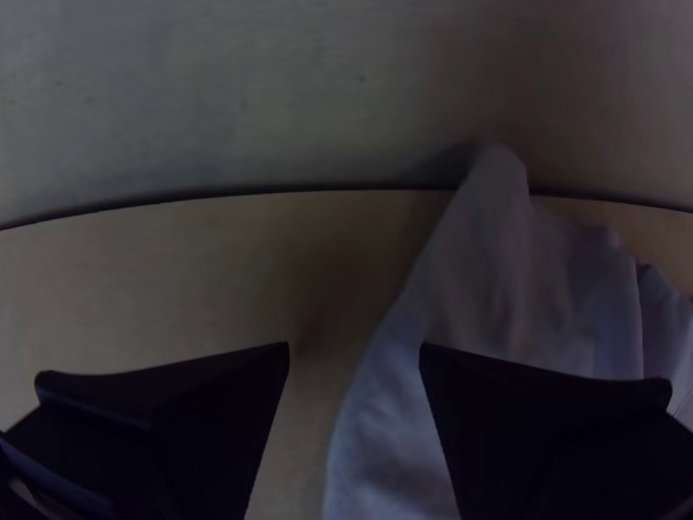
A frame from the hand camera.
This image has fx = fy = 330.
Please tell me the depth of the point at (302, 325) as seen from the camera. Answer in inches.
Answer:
The range from the camera to the point at (302, 325) is 5in.
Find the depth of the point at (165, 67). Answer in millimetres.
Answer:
The depth of the point at (165, 67) is 101mm.
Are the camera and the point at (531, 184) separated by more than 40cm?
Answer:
no
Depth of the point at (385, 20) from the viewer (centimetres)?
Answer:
The depth of the point at (385, 20) is 10cm.
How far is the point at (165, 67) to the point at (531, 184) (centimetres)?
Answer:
Going straight from the point at (165, 67) to the point at (531, 184) covers 21cm.
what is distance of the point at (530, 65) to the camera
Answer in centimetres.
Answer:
The camera sees the point at (530, 65) at a depth of 11cm.
